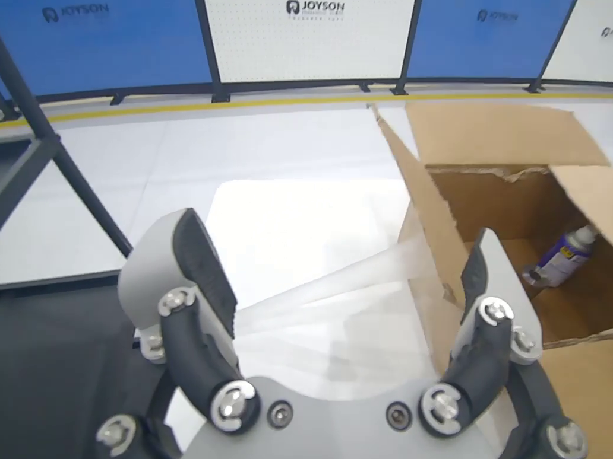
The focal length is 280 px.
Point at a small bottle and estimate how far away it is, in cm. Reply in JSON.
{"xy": [562, 255], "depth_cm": 38.5}
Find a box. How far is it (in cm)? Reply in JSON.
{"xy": [499, 133], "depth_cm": 39.8}
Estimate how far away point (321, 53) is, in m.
2.118
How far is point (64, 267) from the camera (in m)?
1.056
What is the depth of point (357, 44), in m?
2.085
